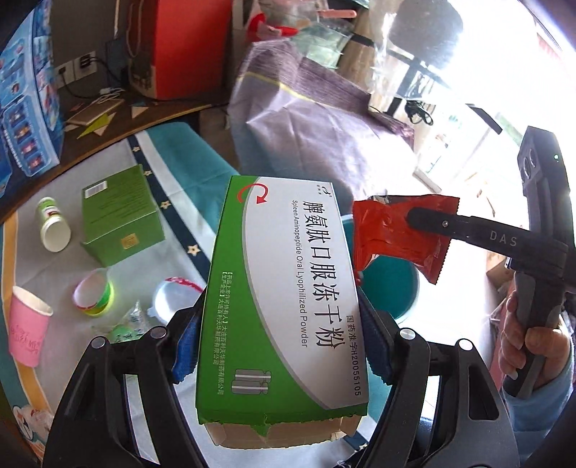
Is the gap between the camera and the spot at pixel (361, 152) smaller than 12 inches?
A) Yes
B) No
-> B)
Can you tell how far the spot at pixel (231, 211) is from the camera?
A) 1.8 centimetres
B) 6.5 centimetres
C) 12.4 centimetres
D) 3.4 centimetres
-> C)
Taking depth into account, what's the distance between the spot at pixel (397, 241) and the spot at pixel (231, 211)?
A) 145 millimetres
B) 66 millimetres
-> A)
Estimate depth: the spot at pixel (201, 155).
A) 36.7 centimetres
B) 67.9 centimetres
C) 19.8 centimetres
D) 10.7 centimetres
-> A)
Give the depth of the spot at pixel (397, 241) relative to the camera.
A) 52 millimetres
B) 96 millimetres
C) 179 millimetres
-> C)
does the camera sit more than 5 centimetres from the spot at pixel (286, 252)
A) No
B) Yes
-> B)
